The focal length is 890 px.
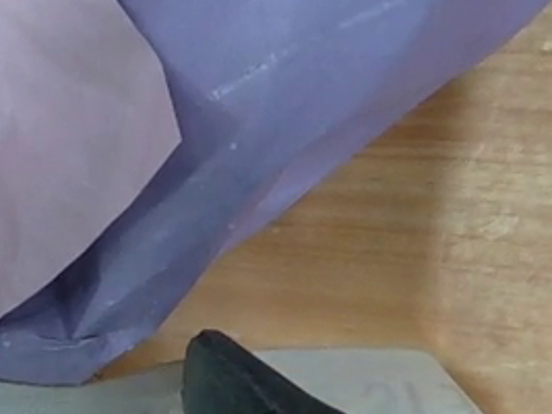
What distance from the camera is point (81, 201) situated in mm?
113

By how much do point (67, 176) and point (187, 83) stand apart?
0.79 inches

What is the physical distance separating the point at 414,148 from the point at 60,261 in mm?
89

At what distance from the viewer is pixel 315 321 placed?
0.192 metres

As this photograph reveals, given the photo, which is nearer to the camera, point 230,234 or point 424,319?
point 230,234

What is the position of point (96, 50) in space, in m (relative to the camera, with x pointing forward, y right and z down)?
(0.113, -0.023, -0.020)

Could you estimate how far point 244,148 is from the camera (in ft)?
0.359

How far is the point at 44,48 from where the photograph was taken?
0.120m

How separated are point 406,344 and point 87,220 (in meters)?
0.096

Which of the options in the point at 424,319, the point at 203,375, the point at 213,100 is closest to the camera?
the point at 213,100

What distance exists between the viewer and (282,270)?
190 mm

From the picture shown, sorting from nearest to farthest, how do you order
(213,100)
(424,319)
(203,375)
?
(213,100)
(203,375)
(424,319)

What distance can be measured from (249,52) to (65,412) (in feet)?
0.201

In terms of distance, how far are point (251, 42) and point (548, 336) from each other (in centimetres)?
10.7

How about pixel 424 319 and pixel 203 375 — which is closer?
pixel 203 375

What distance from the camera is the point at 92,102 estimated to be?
0.372 feet

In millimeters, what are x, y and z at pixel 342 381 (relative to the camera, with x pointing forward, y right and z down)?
(190, 12, 36)

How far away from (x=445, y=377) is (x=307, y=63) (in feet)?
0.338

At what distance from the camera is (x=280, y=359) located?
0.193 m

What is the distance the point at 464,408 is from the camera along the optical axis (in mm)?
191

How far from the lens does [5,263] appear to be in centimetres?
11.9

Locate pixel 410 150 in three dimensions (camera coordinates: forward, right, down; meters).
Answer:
(0.183, 0.024, -0.011)
